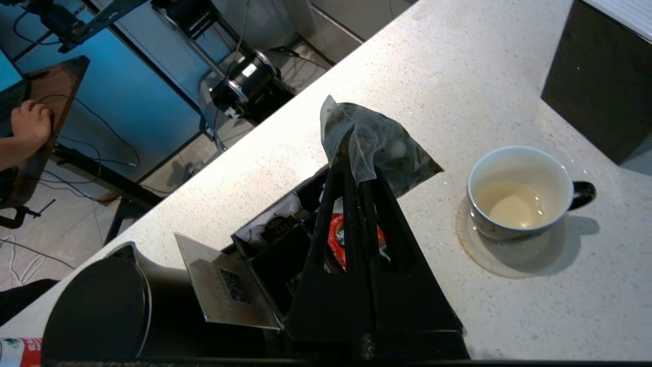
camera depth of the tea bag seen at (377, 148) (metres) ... 0.122
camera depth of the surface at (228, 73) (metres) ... 1.297
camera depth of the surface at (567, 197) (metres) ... 0.311
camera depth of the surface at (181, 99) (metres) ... 1.808
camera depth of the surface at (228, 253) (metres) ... 0.497
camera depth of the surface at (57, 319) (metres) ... 0.320
